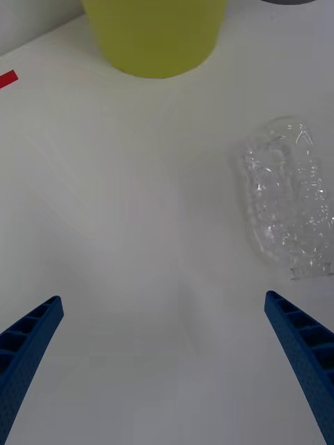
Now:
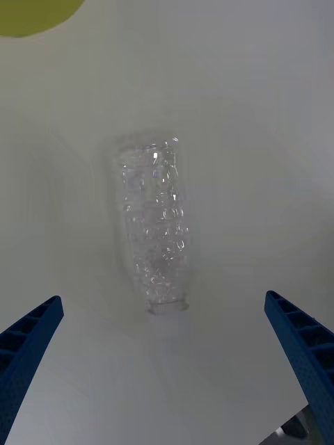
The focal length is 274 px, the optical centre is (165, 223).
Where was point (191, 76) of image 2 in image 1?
[298, 92]
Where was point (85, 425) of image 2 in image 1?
[226, 409]
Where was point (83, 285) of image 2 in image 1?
[219, 259]
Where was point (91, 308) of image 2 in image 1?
[227, 281]
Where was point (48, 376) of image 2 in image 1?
[187, 349]
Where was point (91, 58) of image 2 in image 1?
[216, 85]
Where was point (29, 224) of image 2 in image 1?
[170, 206]
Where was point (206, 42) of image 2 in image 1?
[306, 69]
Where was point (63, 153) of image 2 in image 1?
[197, 151]
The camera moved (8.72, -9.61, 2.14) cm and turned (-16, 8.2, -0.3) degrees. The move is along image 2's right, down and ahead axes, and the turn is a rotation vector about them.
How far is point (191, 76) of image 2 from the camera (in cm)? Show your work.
In image 1: (298, 92)
Lens distortion: small
Corrected for the turn = (298, 92) rotated by (16, -8.2, 0.3) degrees = (274, -6)
Disparity in x = 274 - 191 = 83 px
Pixels from centre = 274 - 165 = 109 px
Depth = (focal length * move right - pixels from centre * move ahead) / disparity = (274 * 8.72 - 109 * 2.14) / 83 = (2389.28 - 233.26) / 83 = 2156.02 / 83 = 26.0 cm
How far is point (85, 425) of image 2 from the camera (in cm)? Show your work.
In image 1: (226, 409)
Lens distortion: small
Corrected for the turn = (226, 409) rotated by (16, -8.2, 0.3) degrees = (180, 311)
Disparity in y = 311 - 425 = -114 px
Pixels from centre = 311 - 223 = 88 px
Depth = (focal length * move down - pixels from centre * move ahead) / disparity = (274 * (-9.61) - 88 * 2.14) / (-114) = (-2633.14 - 188.32) / (-114) = -2821.46 / (-114) = 24.7 cm
